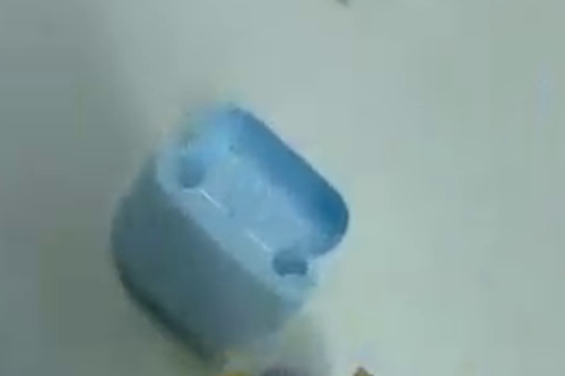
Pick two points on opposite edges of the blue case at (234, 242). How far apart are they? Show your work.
Real size ≈ 4.9 cm
Edges: (147, 167), (306, 303)
Size in the image = sqrt((306 - 147)^2 + (303 - 167)^2) = 209 px
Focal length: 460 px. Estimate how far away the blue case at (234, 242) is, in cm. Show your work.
Distance = focal length * real size / size in the image = 460 * 4.9 / 209 = 10.8 cm
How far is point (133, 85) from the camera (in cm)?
13.1
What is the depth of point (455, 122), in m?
0.144
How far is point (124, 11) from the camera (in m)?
0.133
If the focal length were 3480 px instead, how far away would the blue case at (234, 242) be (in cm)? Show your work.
Distance = focal length * real size / size in the image = 3480 * 4.9 / 209 = 81.6 cm
